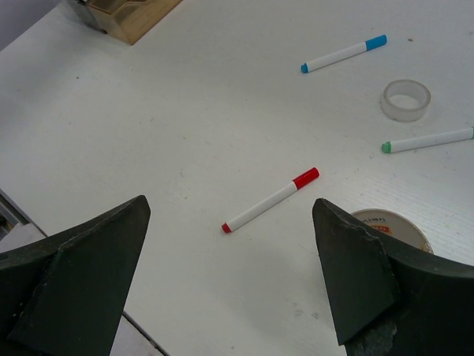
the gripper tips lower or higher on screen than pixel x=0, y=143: lower
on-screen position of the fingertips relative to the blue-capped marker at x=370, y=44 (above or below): below
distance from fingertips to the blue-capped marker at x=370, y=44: 38 centimeters
